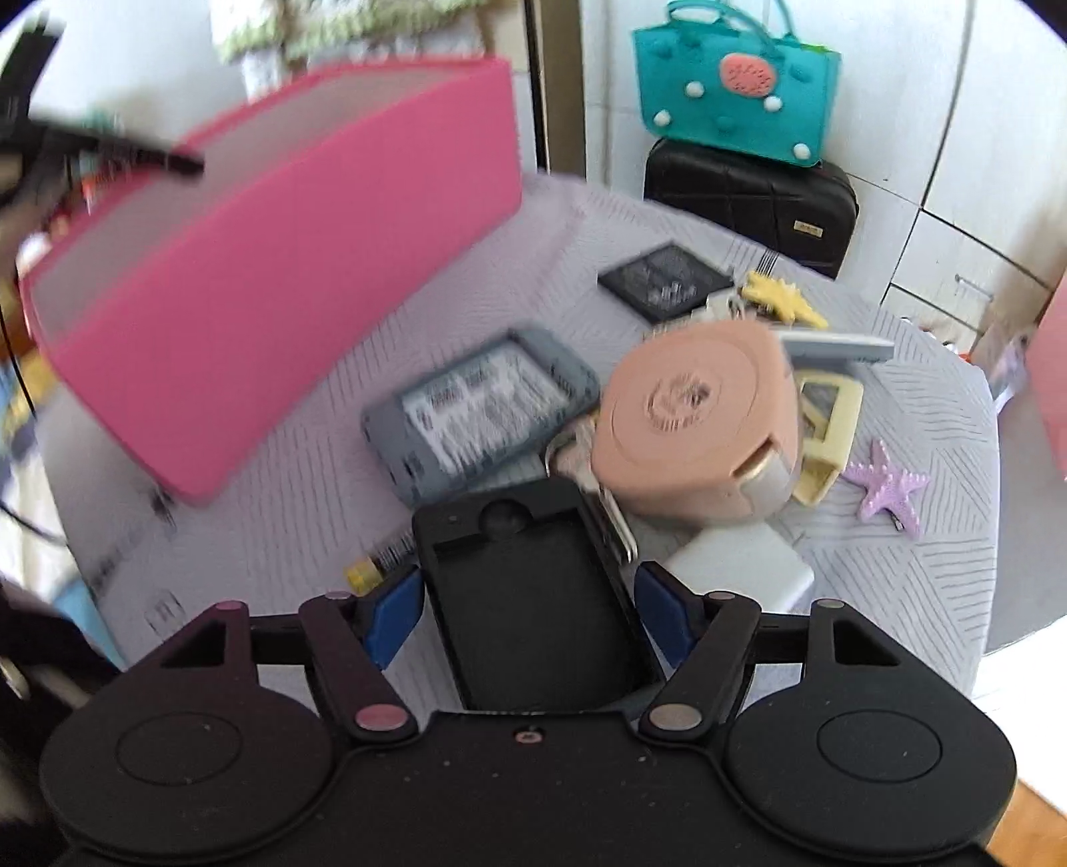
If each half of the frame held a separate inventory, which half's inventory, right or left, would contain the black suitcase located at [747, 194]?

right

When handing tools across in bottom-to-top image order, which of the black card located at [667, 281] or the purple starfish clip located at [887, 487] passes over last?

the black card

